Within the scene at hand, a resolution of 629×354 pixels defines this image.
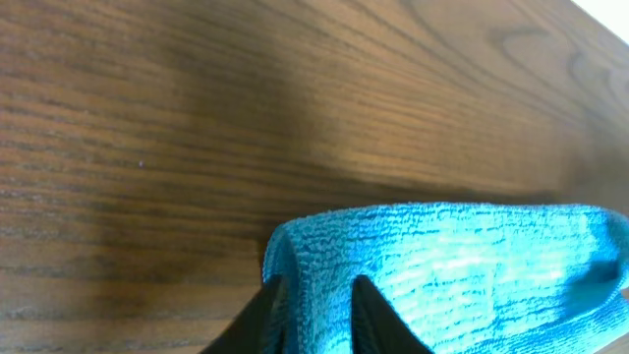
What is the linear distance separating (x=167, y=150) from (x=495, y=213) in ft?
0.58

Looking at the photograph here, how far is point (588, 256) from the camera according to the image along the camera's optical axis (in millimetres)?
238

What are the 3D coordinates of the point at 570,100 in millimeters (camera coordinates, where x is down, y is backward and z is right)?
(-78, -319, 256)

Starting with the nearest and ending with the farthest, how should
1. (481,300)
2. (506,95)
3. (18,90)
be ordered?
(18,90) → (481,300) → (506,95)

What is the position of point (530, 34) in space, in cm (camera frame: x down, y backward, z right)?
(-13.3, -29.4, 19.9)

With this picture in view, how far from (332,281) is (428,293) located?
7.2 centimetres

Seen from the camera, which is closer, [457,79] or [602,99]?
[457,79]

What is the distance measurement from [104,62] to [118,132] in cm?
2.7

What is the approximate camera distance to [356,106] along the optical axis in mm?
175

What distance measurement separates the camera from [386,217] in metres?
0.14

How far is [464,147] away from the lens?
0.22 meters

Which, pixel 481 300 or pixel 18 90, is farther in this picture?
pixel 481 300

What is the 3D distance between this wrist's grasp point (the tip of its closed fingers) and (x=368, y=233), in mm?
40

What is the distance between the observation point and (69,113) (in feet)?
0.36

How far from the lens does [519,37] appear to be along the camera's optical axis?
0.927 feet

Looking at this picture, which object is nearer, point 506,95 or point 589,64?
point 506,95

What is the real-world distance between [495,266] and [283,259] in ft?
0.47

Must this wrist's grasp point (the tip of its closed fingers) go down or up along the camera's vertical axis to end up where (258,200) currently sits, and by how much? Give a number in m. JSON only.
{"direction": "up", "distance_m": 0.024}

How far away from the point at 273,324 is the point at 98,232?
0.248 ft

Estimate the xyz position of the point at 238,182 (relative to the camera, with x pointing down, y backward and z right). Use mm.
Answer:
(2, -136, -34)

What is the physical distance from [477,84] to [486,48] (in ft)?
0.12

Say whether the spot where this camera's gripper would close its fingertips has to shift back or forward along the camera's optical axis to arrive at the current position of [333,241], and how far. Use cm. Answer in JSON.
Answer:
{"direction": "forward", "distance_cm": 1.9}

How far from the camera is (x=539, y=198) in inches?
10.26

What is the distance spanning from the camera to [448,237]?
16.2 cm

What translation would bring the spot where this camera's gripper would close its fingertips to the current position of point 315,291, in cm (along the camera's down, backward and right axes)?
(0.3, -0.8, 0.1)

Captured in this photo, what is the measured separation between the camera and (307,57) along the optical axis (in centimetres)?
16.3

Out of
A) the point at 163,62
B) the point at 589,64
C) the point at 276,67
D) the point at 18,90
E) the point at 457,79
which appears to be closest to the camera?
the point at 18,90
